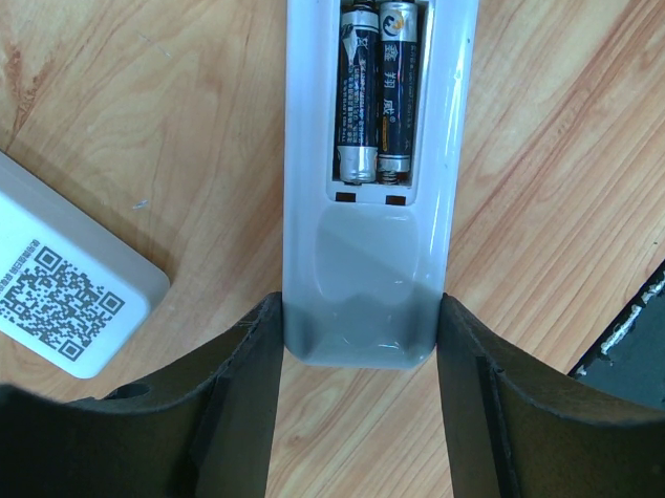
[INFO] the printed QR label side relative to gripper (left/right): left
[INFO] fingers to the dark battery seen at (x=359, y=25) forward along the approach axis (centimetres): 3.3
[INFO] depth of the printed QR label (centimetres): 12.4
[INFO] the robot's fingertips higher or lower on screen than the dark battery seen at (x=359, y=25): lower
